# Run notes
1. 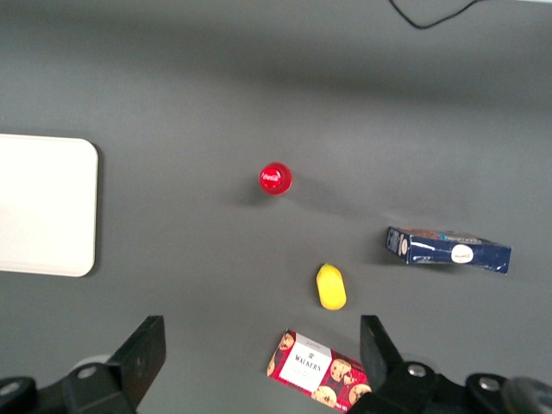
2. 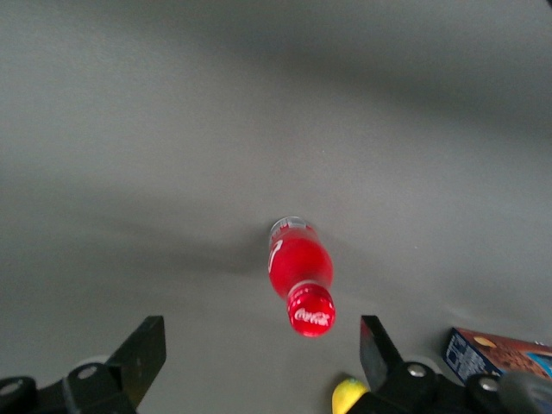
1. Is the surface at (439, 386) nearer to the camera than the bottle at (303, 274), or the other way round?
The surface at (439, 386).
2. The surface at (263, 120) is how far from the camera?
Somewhere near 13.2 inches.
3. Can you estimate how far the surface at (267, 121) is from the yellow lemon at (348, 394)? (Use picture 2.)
Looks like 12.2 inches.
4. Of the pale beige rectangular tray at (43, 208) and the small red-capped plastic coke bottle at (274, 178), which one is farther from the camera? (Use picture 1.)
The pale beige rectangular tray is the farther one.
